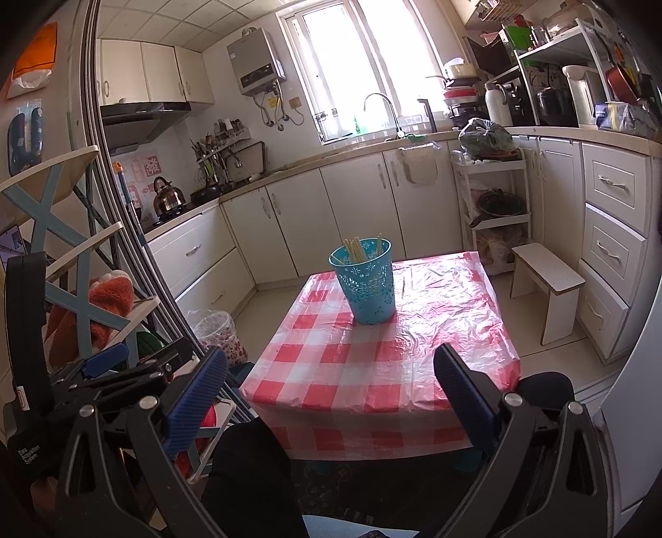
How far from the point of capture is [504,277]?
1142mm

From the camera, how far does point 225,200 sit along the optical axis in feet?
5.189

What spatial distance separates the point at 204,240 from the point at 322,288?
1.051 meters

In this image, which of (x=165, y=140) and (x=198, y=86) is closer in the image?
(x=198, y=86)

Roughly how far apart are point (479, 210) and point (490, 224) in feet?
0.358

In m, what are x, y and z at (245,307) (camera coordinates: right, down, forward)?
(-0.613, 0.219, 1.746)

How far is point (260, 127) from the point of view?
69.39 inches

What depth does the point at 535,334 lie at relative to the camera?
77.7 cm

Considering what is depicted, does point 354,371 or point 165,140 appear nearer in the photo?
point 354,371

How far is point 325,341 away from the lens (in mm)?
548

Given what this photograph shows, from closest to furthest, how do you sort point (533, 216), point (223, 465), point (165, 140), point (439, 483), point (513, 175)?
point (223, 465) → point (439, 483) → point (533, 216) → point (513, 175) → point (165, 140)

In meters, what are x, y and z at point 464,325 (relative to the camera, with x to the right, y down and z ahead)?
(0.263, 0.096, 0.448)

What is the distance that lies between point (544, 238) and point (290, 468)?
4.493 ft

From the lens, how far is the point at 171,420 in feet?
0.207

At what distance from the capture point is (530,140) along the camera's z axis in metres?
0.774

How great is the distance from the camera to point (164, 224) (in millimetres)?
1127

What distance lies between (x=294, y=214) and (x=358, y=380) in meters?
1.289

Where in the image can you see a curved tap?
[399, 129]
